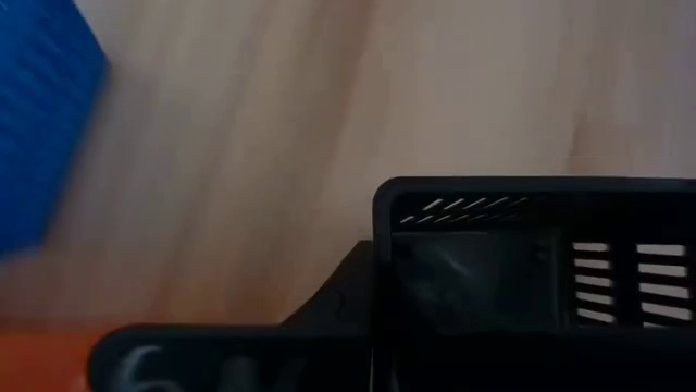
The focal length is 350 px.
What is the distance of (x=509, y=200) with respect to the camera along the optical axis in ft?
0.358

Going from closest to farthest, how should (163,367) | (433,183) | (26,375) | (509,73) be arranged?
(163,367) < (433,183) < (26,375) < (509,73)

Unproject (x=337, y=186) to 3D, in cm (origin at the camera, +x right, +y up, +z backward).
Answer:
(-0.6, 0.5, -15.6)

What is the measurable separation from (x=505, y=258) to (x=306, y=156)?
99 millimetres

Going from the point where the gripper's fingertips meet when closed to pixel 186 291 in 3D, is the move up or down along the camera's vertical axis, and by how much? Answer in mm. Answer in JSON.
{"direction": "down", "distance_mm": 19}

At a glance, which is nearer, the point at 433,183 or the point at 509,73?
the point at 433,183

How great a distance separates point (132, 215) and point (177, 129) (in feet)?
0.135

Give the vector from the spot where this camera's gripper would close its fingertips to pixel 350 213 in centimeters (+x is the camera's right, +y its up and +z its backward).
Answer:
(-1.0, 1.3, -4.5)

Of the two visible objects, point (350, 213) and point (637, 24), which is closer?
point (350, 213)

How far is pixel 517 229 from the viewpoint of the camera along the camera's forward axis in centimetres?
15.3

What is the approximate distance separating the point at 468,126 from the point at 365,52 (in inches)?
2.35

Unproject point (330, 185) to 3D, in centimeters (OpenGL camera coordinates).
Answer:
(-0.9, 0.6, -15.5)

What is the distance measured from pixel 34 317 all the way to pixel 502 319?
0.625ft

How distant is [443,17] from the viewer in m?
0.173

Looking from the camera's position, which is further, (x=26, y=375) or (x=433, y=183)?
(x=26, y=375)

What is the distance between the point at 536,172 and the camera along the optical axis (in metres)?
0.165

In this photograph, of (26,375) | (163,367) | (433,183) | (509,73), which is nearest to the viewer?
(163,367)

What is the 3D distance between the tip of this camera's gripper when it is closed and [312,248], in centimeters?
4.9

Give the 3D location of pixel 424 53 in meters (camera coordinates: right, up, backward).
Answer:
(0.036, 0.070, -0.169)

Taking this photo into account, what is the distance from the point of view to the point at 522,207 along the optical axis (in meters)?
0.117

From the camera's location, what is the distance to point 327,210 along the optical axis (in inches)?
6.05

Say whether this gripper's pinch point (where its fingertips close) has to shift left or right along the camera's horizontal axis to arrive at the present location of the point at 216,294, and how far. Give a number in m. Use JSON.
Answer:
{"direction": "left", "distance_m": 0.065}

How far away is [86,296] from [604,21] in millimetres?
275

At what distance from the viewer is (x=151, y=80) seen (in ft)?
0.509

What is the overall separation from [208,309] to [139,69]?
4.32 inches

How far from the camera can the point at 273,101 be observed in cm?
15.9

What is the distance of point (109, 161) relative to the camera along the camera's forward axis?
0.486ft
